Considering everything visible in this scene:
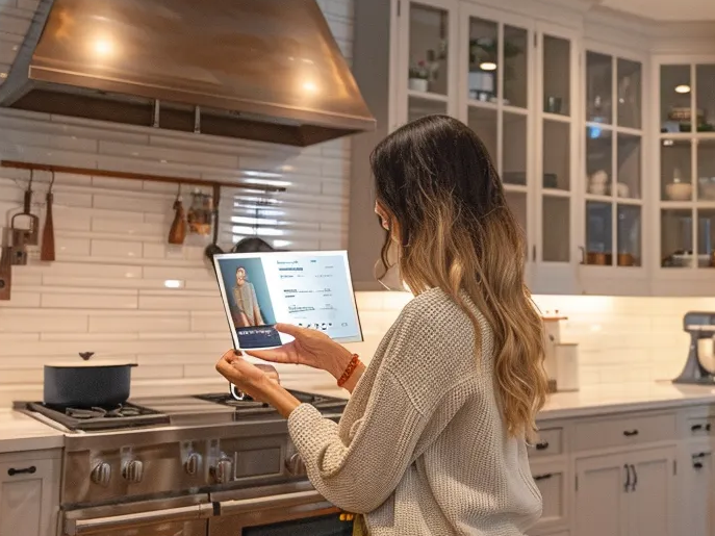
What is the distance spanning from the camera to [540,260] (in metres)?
3.83

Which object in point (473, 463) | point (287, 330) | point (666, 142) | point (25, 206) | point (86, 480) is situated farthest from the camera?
point (666, 142)

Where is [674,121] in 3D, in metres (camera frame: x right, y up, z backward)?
(1.50, 0.70, -4.27)

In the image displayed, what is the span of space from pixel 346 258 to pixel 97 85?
0.83m

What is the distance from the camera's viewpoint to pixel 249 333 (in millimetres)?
2265

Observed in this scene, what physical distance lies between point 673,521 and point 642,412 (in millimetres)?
489

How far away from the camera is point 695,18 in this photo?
4175 mm

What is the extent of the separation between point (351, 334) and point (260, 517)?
2.08ft

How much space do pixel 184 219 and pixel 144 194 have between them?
0.15 meters

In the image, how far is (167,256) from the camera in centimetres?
346

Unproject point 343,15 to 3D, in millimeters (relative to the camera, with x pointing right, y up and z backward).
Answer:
(-36, 1004, -3860)

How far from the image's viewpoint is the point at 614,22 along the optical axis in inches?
165

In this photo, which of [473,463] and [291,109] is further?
[291,109]

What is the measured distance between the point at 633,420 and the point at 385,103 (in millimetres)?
1538

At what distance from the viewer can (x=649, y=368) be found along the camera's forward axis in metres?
4.47

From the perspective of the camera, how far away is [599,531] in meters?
3.42

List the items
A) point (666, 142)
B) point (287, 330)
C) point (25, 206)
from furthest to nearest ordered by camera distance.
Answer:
point (666, 142) → point (25, 206) → point (287, 330)

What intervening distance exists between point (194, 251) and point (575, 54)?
5.90 ft

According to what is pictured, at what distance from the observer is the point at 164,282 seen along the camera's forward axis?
3.45 metres

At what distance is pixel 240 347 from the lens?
2.24 metres

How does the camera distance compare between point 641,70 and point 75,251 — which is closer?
point 75,251

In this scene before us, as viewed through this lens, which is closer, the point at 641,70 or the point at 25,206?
the point at 25,206

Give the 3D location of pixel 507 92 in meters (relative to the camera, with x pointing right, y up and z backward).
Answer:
(0.62, 0.73, -3.87)
